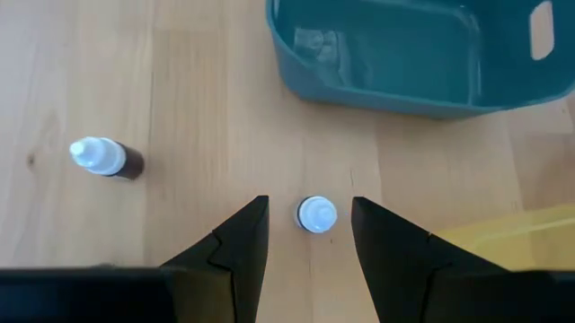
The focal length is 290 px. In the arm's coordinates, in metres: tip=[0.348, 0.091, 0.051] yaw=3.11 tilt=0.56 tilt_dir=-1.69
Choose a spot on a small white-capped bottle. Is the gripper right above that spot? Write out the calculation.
Small white-capped bottle: at (106, 158)
Spot straight below the gripper: (300, 212)
Gap right in the picture ≈ -0.094 m
Gap up in the picture ≈ 0.024 m
Picture right, in the arm's axes = (cos(yaw), sin(yaw)) = (cos(3.11), sin(3.11)) = (-1.000, 0.032)
Picture up, in the arm's axes = (-sin(yaw), cos(yaw)) = (-0.032, -1.000)
Move = gap right · picture right + gap up · picture up = -0.094 · (-1.000, 0.032) + 0.024 · (-0.032, -1.000) = (0.093, -0.027) m
Target = tip + move = (0.348, 0.091) + (0.093, -0.027) = (0.441, 0.064) m
Distance to move = √(0.093² + (-0.027)²) = 0.097 m
Lined up (within 0.02 m)? 0.097 ≥ 0.02, so no
